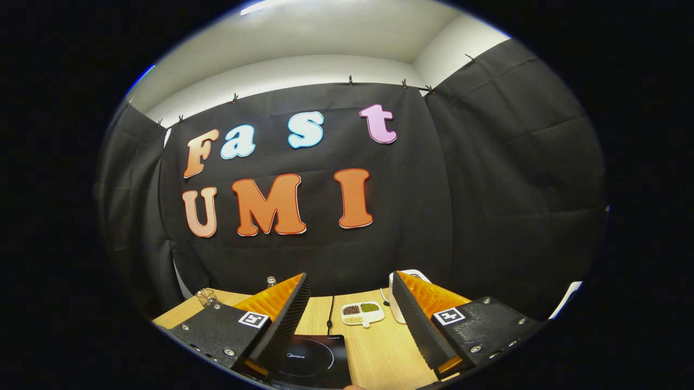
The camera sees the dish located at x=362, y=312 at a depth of 0.521 m.
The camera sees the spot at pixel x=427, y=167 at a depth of 0.863 m.
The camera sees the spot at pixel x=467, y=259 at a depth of 0.735 m.
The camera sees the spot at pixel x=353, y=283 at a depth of 0.773 m.
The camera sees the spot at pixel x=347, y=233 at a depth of 0.786 m.
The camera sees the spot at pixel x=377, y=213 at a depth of 0.810 m.
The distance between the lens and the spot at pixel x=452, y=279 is 0.807 m.
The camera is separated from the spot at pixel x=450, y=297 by 0.082 m.
